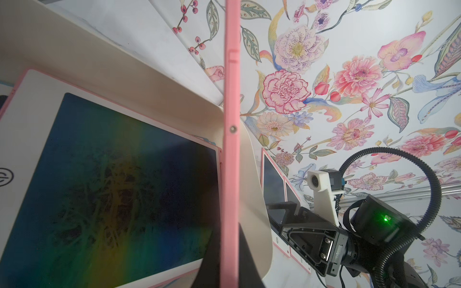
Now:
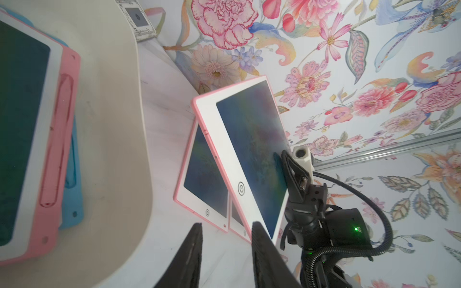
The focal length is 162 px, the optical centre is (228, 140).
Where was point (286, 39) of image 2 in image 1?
[333, 105]
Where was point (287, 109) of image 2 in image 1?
[333, 152]
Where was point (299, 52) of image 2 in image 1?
[344, 113]
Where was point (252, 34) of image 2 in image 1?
[305, 104]
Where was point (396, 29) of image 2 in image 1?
[435, 94]
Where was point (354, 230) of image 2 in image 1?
moved
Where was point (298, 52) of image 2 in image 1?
[343, 113]
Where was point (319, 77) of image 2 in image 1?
[364, 129]
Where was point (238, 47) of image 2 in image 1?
[294, 112]
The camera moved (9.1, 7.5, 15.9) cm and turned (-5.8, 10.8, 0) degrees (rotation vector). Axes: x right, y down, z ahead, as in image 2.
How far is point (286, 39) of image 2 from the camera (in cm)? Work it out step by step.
Match in image 1: (333, 105)
Lens distortion: small, but non-square pixels can throw off triangulation
Depth ≈ 39.3 cm
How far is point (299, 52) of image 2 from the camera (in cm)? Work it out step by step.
Match in image 1: (344, 113)
Lens distortion: small, but non-square pixels can throw off triangulation
Depth ≈ 41.8 cm
